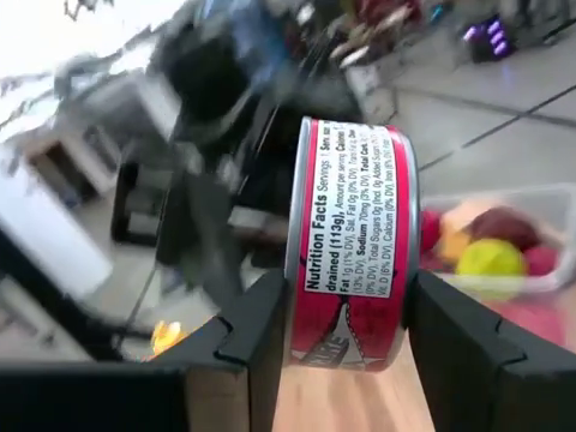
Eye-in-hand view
farther from viewpoint the point at (561, 119) vs the point at (323, 161) = the point at (561, 119)
the point at (372, 331) z distance from camera = 4 inches
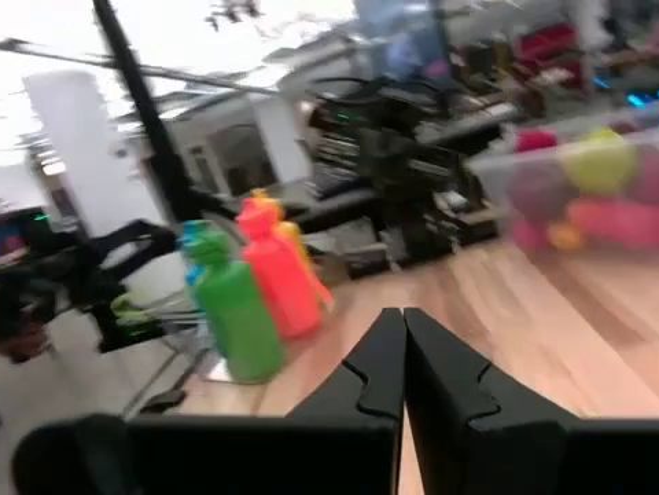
farther from viewpoint the point at (500, 205) vs the point at (54, 50) = the point at (54, 50)
the point at (159, 63) z distance from camera = 204 inches
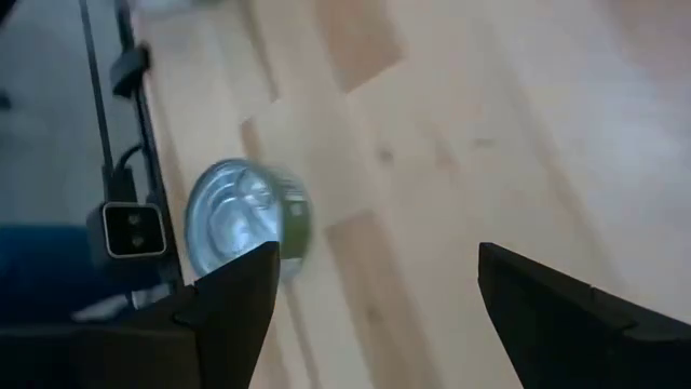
farther from viewpoint the point at (204, 137) vs the point at (420, 108) = the point at (204, 137)
the point at (284, 37) z distance from camera = 10 inches
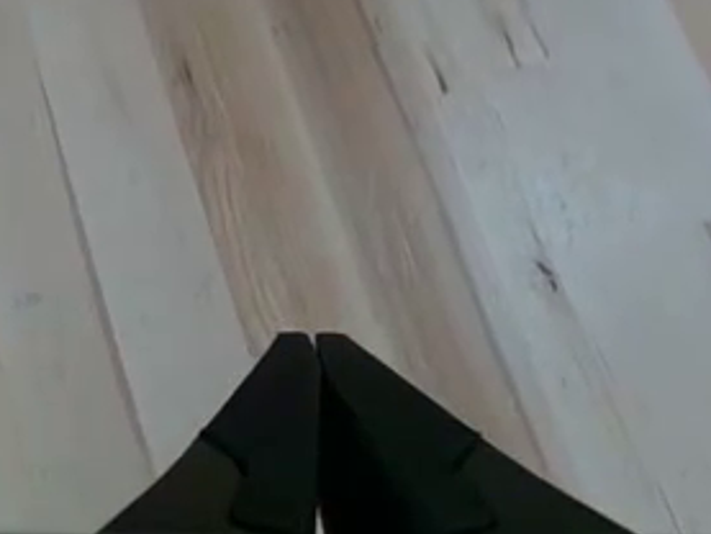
the point at (686, 68) z distance from camera = 12 inches
